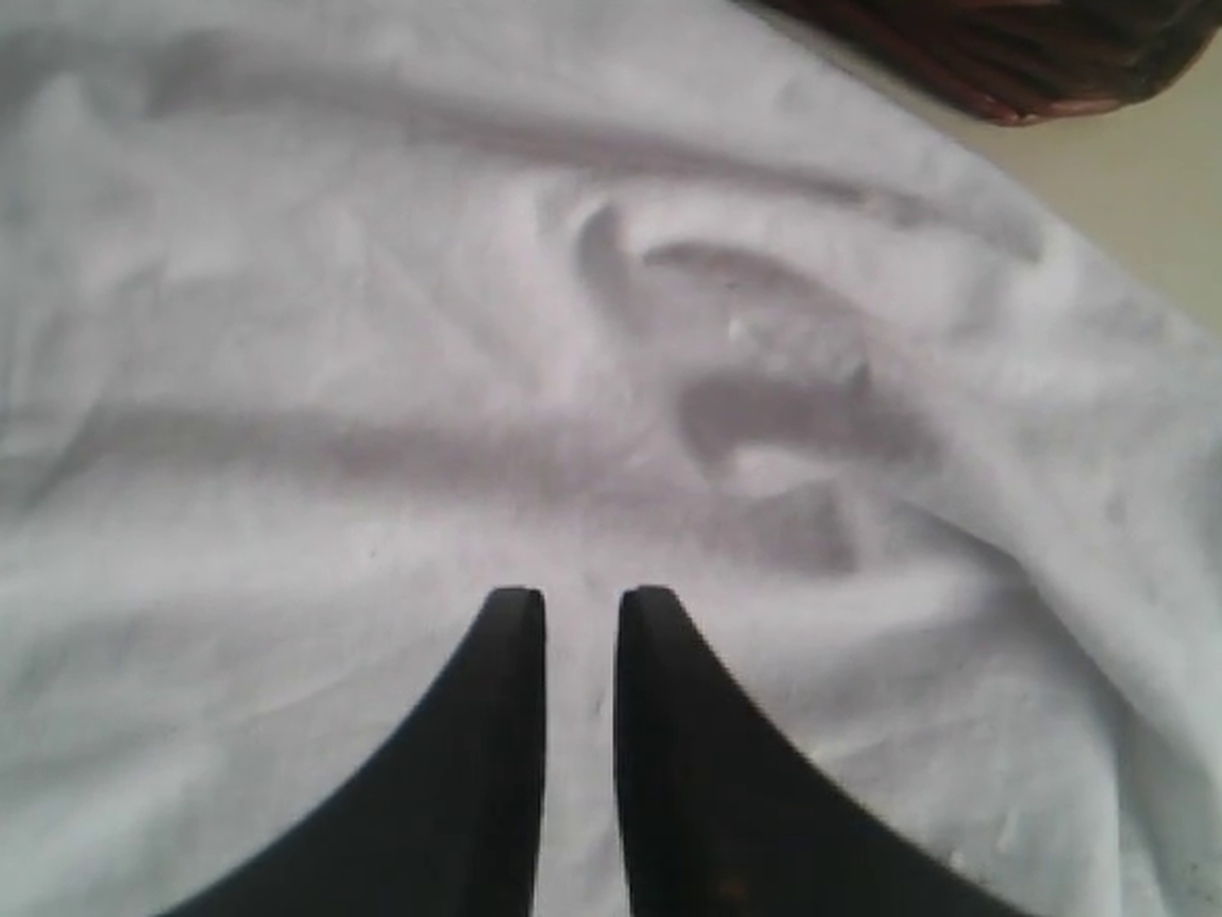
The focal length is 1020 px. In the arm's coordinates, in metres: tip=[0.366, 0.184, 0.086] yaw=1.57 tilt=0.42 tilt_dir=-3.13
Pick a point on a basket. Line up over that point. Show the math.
Basket: pixel (1029, 21)
Where the gripper would land: (567, 560)
Offset right in the image ≈ 0.089 m
Offset up in the image ≈ 0.109 m
Image right, in the arm's axes = (cos(yaw), sin(yaw)) = (cos(1.57), sin(1.57)) = (0.001, 1.000)
Image up, in the arm's axes = (-sin(yaw), cos(yaw)) = (-1.000, 0.001)
Move = offset right × image right + offset up × image up = 0.089 × (0.001, 1.000) + 0.109 × (-1.000, 0.001) = (-0.109, 0.089) m
Goal = tip + move = (0.366, 0.184) + (-0.109, 0.089) = (0.257, 0.273) m
Distance to move = √((-0.109)² + 0.089²) = 0.141 m
Already lined up (within 0.02 m)? 0.141 ≥ 0.02, so no
